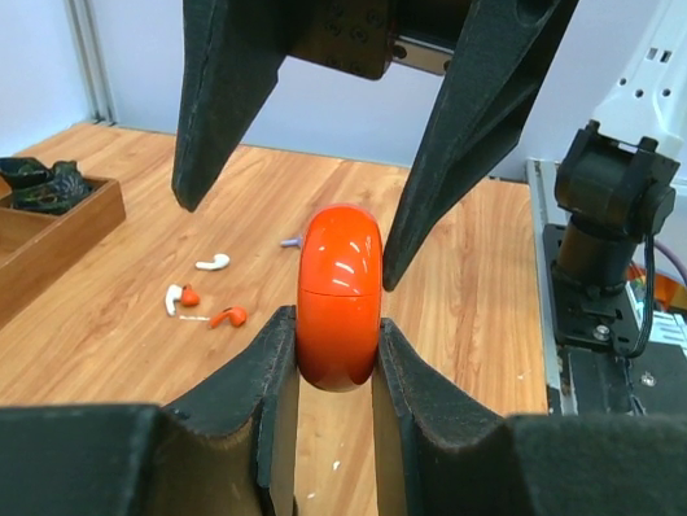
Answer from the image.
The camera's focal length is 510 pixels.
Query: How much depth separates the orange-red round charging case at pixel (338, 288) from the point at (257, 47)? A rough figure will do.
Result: The additional distance from the camera to the point at (257, 47), beyond the orange-red round charging case at pixel (338, 288), is 52 mm.
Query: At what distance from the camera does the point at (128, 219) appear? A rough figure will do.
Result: The camera is separated from the point at (128, 219) by 572 mm.
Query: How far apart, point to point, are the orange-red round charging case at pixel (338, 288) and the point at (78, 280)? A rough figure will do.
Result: The vector from the orange-red round charging case at pixel (338, 288) to the point at (78, 280) has a length of 442 mm.
